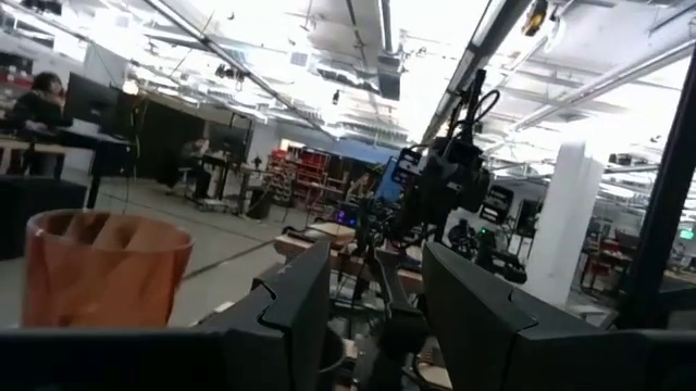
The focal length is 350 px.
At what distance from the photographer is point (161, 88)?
5.11 metres

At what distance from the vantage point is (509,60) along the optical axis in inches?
155.31

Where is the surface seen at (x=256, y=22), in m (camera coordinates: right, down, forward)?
(-1.300, -2.436, 4.827)

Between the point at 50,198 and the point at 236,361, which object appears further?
the point at 50,198

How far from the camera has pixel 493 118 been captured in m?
5.21

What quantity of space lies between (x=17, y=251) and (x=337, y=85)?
4.30 meters

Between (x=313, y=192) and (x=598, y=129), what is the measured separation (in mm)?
3974

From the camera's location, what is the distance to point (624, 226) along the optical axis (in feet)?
16.25

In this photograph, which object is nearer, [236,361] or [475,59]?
[236,361]

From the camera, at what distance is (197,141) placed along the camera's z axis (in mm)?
5483

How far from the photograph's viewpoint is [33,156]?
121.15 inches

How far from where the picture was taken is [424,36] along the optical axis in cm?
408.2

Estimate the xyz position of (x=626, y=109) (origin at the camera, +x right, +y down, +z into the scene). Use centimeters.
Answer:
(338.7, -109.6, 426.1)

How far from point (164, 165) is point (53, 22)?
2.10 metres

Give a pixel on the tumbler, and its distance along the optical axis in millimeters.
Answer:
[103, 270], 187 millimeters

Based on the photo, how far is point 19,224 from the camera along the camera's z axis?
2590 mm

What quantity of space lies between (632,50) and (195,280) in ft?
14.98
